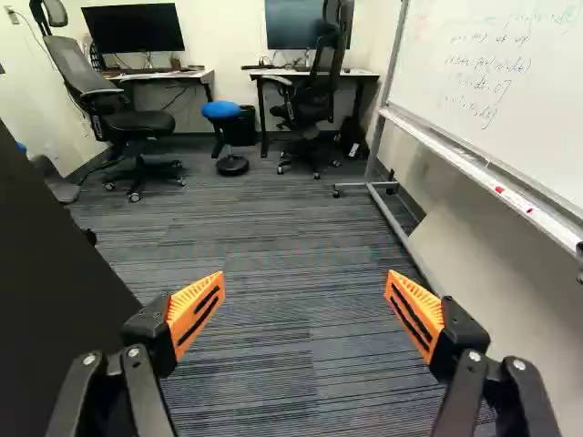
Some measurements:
Input: What is the distance between the camera and the blue-topped stool seen at (220, 109)?
Output: 1.74 meters
Input: Depth estimate for pixel (311, 319), please.
Output: 1.04 meters
Input: I need the actual distance from pixel (311, 319) to the blue-topped stool seen at (220, 109), not the on-screen one.
Output: 1.70 meters
Input: Length of the straight line joining pixel (311, 226) and pixel (131, 138)?
Output: 1.47 meters
Input: Checking: how far is pixel (311, 226) from my camera right now?
Output: 1.56 meters
Input: In terms of distance from the camera, by what margin does pixel (401, 269) exceed pixel (205, 365)?
Output: 0.38 meters
